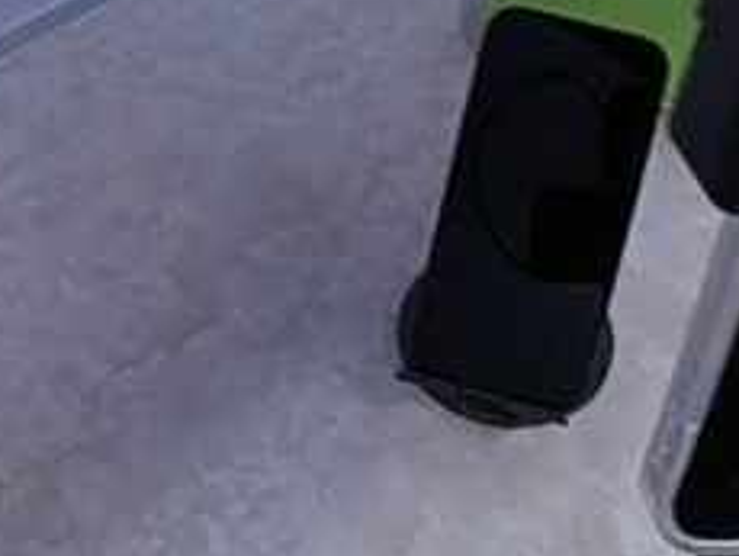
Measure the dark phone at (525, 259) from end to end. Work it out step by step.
Actual size ≈ 14.9 cm
Opposite edges: (489, 407), (584, 27)
Apparent size = sqrt((584 - 489)^2 + (407 - 27)^2) = 392 px
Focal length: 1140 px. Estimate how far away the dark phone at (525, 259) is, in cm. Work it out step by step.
Distance from the camera = focal length * actual size / apparent size = 1140 * 14.9 / 392 = 43.3 cm
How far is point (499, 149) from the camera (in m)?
0.426
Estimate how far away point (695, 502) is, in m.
0.184
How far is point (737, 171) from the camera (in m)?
0.154
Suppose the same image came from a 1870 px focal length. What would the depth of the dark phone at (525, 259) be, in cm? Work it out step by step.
Distance from the camera = focal length * actual size / apparent size = 1870 * 14.9 / 392 = 71.1 cm
